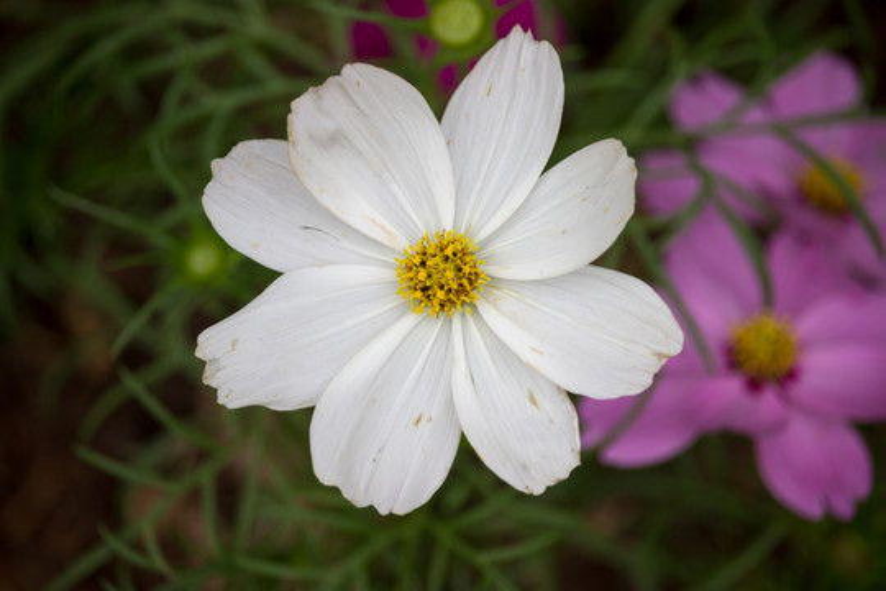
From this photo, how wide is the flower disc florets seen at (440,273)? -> 1.3 cm
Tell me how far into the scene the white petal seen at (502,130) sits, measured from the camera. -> 20.4 cm
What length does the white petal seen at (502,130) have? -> 3.1 cm
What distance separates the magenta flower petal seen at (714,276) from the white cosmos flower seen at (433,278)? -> 8.4 cm
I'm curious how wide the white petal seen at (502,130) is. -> 1.6 cm
